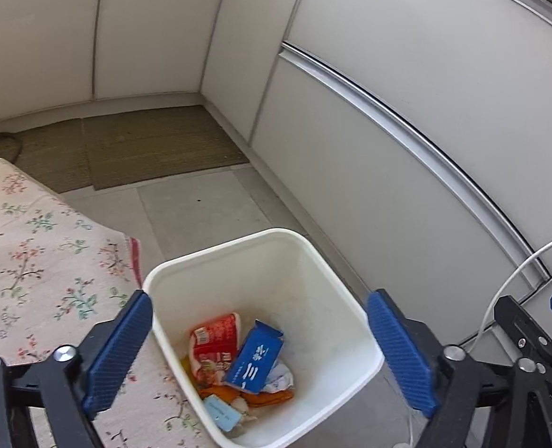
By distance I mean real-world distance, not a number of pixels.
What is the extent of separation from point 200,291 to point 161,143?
662 mm

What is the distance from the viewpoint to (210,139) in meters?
0.95

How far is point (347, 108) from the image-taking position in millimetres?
534

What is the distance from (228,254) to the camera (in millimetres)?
351

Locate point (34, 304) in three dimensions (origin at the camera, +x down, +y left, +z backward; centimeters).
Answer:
(8.4, 24.1, -21.0)

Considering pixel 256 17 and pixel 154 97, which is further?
pixel 154 97

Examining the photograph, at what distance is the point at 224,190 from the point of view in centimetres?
80.9

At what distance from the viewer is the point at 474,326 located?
407mm

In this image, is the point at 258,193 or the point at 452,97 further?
the point at 258,193

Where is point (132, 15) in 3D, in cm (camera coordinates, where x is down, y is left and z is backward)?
(-63.3, 42.7, -63.5)

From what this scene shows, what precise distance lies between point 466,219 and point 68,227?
1.862 ft

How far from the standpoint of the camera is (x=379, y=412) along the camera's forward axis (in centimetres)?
50.2

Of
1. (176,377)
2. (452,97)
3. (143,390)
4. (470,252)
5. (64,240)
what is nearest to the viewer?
(143,390)

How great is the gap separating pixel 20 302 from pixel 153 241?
0.42 meters

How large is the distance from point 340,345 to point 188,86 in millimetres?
990

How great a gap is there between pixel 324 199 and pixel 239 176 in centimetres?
32.2

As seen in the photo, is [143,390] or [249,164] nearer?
[143,390]

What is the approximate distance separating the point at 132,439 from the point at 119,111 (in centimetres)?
102.6

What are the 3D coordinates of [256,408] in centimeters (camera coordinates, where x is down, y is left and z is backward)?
(32.1, 3.0, -43.3)

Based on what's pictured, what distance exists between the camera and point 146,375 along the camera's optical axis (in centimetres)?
21.7

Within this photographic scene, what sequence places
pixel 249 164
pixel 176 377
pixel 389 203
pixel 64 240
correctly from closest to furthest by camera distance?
pixel 176 377 < pixel 64 240 < pixel 389 203 < pixel 249 164

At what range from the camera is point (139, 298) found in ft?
0.31

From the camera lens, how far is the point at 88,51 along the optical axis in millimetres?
638
